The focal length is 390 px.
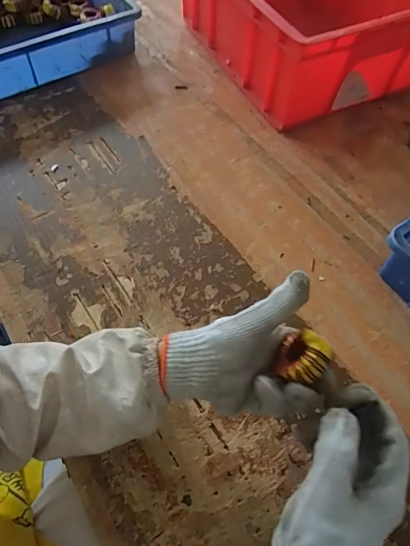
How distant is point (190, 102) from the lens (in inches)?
27.06

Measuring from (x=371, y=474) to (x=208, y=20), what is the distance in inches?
30.96

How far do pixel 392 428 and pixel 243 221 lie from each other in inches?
13.00

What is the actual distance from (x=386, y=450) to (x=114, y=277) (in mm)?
340

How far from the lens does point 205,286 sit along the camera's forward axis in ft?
1.612

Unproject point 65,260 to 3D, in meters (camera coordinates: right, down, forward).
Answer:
(-0.184, -0.016, 0.496)

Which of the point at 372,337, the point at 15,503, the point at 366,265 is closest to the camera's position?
the point at 15,503

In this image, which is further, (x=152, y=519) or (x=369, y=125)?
(x=369, y=125)

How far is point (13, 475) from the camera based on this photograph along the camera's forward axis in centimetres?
40.6

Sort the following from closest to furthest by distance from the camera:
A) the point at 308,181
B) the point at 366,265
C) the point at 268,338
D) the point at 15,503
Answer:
the point at 268,338 < the point at 15,503 < the point at 366,265 < the point at 308,181

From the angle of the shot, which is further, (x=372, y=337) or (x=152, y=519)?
(x=372, y=337)

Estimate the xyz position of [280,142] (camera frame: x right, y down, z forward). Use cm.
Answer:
(11.8, -20.9, 64.3)

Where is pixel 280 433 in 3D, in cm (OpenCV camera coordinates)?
(7.6, 16.5, 40.2)

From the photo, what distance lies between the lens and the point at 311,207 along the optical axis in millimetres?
569

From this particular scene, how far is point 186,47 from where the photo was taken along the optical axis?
77.9 centimetres

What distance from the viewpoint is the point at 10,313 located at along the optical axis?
45.1 centimetres

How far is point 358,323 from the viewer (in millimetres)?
478

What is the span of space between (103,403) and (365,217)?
0.437 meters

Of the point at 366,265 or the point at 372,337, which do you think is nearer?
the point at 372,337

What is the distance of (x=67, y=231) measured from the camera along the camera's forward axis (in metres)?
0.521

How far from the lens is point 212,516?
0.356 m

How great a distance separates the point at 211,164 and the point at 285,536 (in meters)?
0.490

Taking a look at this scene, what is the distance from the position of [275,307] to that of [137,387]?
134mm
